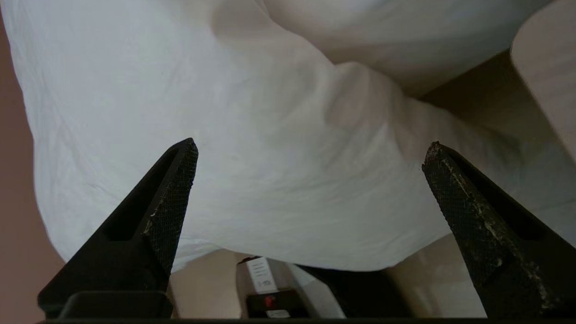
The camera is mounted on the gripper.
does the camera sit more than 0.35 metres from the spot at (392, 303)
Return JSON. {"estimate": true}
What's the z-distance of the spot at (255, 15) from the camera in metres? No need to be exact. Return JSON. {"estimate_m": 0.16}
What depth does the camera see the spot at (216, 228) at in metres? No need to be exact. Return JSON. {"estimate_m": 0.33}
Report the depth value at the spot at (154, 57). Measure in metres. No need to be exact. Return JSON. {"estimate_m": 0.17}
Estimate depth: the spot at (218, 169). Measure in metres. No need to be exact. Return JSON. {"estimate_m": 0.22}
Let me check the distance from the spot at (218, 169) to the spot at (216, 228). Measure in metres. No need to be exact. Return JSON. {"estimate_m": 0.13}
camera-to-spot at (254, 244) minus camera-to-spot at (162, 52) in metres? No need to be exact. Return JSON. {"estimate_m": 0.19}
